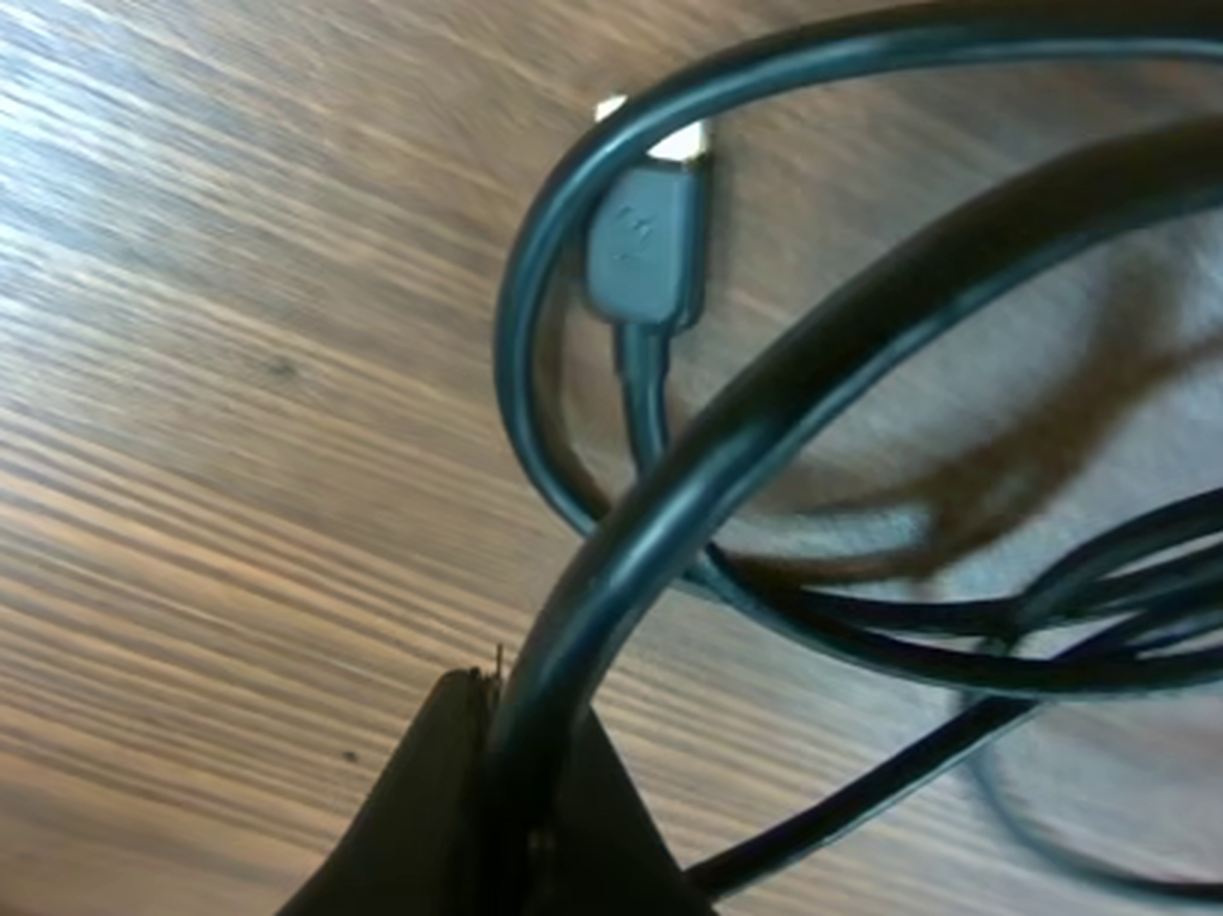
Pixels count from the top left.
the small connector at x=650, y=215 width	1.4 centimetres
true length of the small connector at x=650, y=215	2.2 centimetres
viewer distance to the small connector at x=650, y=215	11.5 centimetres
